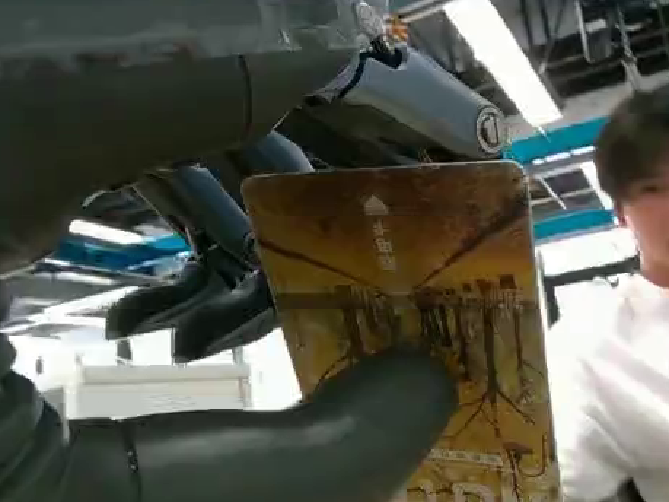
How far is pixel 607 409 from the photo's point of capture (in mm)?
680

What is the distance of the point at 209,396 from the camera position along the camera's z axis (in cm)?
66.4

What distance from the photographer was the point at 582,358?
2.362 feet

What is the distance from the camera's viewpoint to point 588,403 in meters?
0.69

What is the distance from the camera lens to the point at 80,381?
0.56 metres

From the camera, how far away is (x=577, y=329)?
0.76 meters
